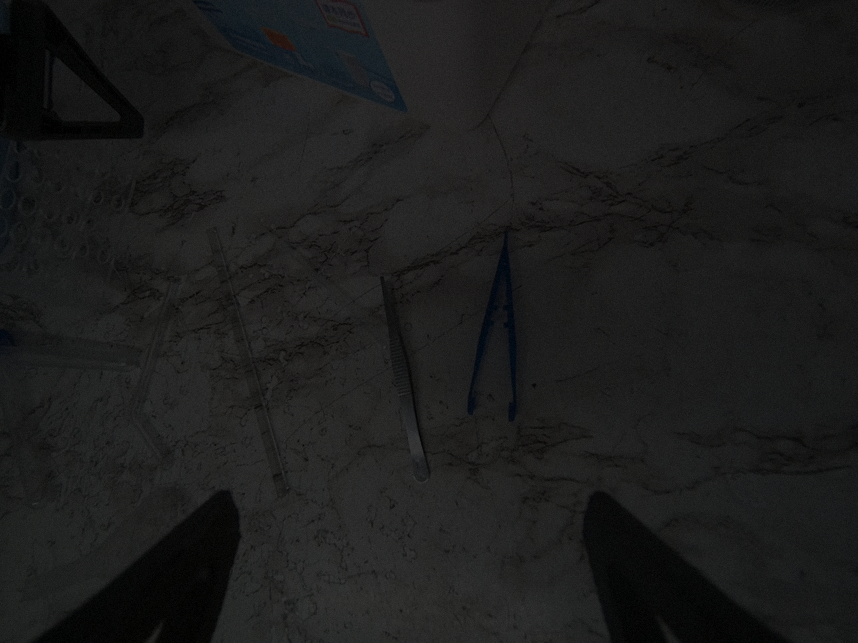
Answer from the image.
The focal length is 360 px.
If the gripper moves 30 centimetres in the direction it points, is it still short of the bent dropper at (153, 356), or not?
no
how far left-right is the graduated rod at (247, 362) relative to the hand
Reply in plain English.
Around 11.5 centimetres left.
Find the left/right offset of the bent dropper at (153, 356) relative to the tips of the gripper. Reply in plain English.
Something like 19.7 centimetres left.
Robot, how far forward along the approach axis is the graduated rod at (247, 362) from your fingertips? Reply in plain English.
Approx. 15.4 centimetres.
